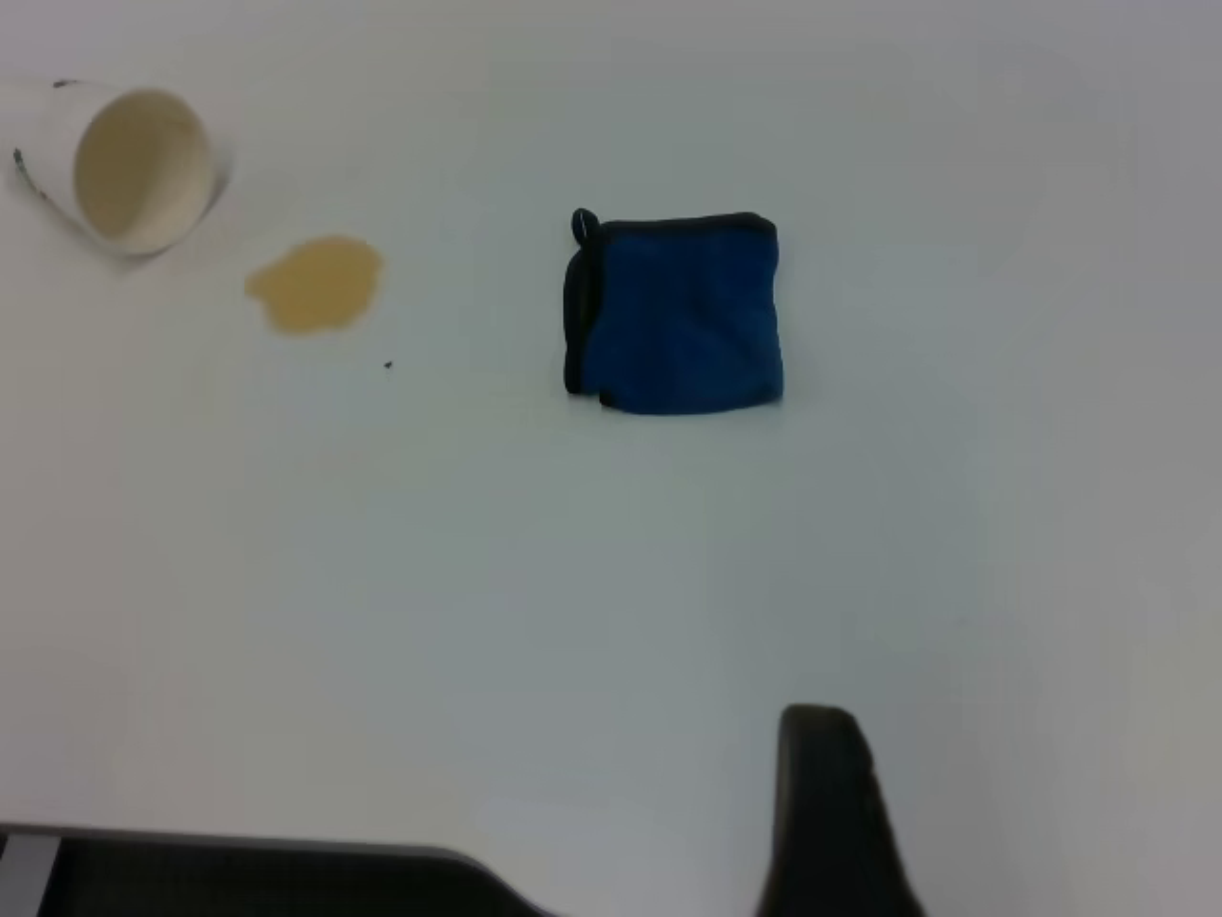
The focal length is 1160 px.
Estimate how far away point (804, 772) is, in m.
0.108
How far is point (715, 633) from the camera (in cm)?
51.7
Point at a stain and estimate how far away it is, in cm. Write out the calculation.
Location: (319, 287)
Edge pixels: (268, 320), (376, 251)
Apparent size = √((376 − 268)² + (320 − 251)²) = 128 px
True size ≈ 7.1 cm
Depth = focal length × true size / apparent size = 1160 × 7.1 / 128 = 64.3 cm
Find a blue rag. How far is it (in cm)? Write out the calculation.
Location: (669, 297)
Edge pixels: (564, 312), (774, 312)
Apparent size = 774 − 564 = 210 px
True size ≈ 10.8 cm
Depth = focal length × true size / apparent size = 1160 × 10.8 / 210 = 59.7 cm
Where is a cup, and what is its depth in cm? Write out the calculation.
Location: (121, 157)
Edge pixels: (107, 86), (107, 247)
Apparent size = 247 − 86 = 161 px
True size ≈ 8.2 cm
Depth = focal length × true size / apparent size = 1160 × 8.2 / 161 = 59.1 cm
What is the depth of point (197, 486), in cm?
57.7
